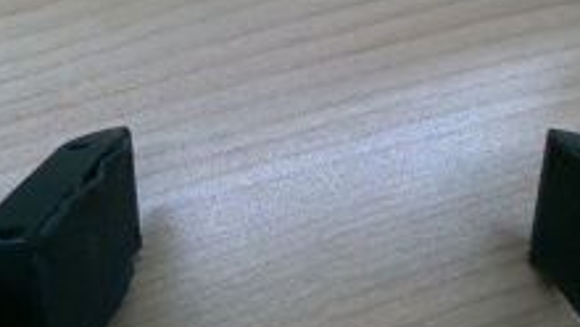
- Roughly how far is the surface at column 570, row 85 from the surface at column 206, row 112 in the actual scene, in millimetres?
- 78 millimetres
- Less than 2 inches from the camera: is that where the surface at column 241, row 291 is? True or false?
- false
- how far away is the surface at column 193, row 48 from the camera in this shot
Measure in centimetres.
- 12.5 centimetres
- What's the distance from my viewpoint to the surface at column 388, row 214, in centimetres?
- 10.9 centimetres
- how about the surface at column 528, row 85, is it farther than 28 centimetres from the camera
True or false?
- false
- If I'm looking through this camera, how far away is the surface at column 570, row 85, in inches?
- 4.8 inches
